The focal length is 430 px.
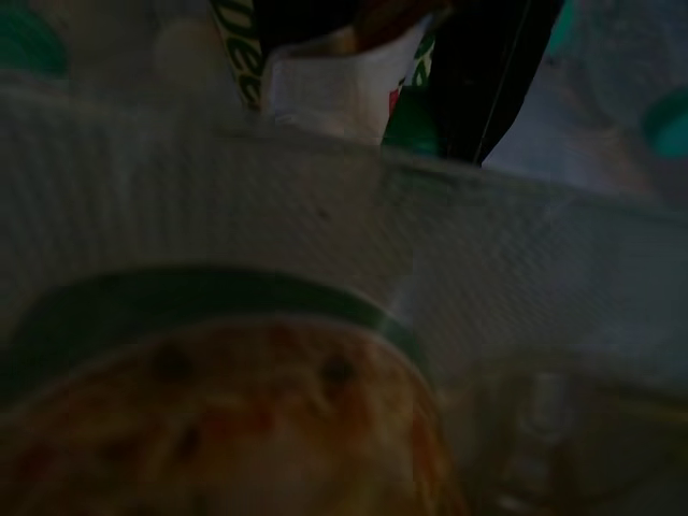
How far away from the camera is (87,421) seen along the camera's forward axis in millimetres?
95

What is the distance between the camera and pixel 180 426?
99 mm

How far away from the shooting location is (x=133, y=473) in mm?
92

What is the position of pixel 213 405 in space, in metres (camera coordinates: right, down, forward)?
(-0.031, 0.033, 0.102)

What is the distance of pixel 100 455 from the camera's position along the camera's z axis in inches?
3.61

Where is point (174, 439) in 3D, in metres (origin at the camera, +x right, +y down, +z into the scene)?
(-0.038, 0.039, 0.097)

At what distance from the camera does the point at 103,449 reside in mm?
92

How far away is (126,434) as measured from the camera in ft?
0.312

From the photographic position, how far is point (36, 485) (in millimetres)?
84

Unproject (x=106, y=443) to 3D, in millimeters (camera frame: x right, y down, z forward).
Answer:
(-52, 38, 93)

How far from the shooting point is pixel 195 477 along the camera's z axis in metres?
0.095

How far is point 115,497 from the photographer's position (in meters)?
0.089
